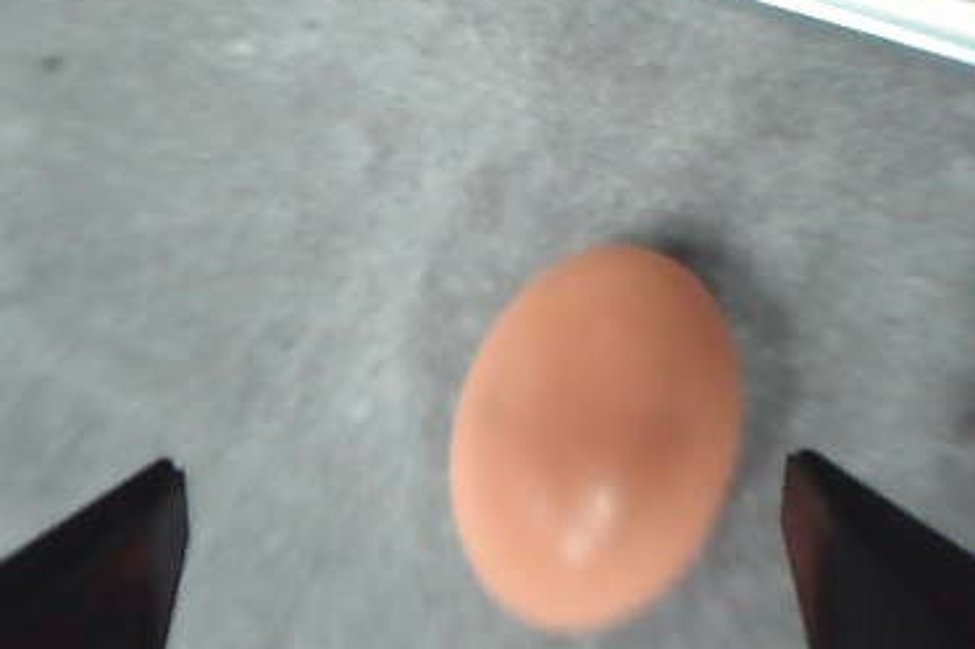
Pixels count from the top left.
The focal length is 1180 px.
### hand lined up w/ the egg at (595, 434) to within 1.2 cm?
no

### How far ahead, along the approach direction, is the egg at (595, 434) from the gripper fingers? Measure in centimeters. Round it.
4

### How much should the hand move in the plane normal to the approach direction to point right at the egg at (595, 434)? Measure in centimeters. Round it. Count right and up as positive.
[2, -2]

